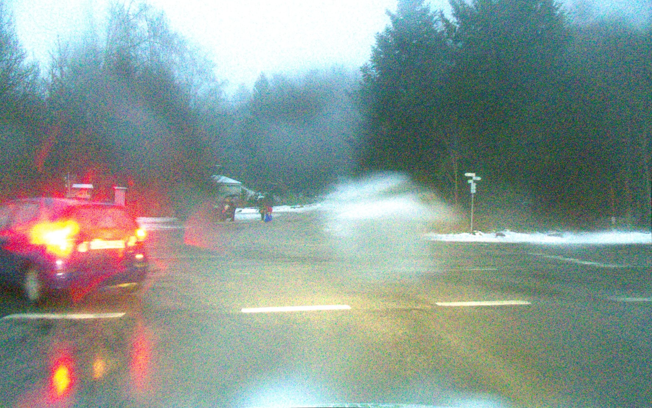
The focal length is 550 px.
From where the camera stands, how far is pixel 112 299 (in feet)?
24.8

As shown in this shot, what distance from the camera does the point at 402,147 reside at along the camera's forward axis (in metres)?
39.3

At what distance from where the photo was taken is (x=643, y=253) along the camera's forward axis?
1628 centimetres

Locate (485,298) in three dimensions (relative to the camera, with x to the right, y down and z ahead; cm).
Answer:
(243, 147, 869)

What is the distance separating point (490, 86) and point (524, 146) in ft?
14.6

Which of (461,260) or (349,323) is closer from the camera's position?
(349,323)

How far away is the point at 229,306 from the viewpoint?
794 centimetres

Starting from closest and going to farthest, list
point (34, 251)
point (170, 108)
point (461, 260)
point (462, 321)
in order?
point (462, 321) → point (34, 251) → point (461, 260) → point (170, 108)

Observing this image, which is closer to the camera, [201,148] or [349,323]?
[349,323]

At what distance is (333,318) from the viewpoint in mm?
7271

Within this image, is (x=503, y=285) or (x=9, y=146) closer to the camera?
(x=503, y=285)

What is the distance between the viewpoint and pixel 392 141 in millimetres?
39162

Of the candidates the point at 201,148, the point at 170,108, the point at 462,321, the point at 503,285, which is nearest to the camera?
the point at 462,321

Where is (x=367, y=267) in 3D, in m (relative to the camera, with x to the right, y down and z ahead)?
(0.79, 1.40, 12.07)

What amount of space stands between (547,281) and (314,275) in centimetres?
457

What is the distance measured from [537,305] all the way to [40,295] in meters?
7.06

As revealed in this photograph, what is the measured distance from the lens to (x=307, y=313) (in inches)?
291

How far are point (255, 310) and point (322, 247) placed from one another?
1000 centimetres

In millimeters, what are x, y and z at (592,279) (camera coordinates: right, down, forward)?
(5199, 1492, 10934)

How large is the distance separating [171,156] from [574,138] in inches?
1232

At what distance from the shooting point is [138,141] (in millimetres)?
36608

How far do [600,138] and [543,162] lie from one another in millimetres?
3692

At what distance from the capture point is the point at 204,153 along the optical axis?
48.3 metres
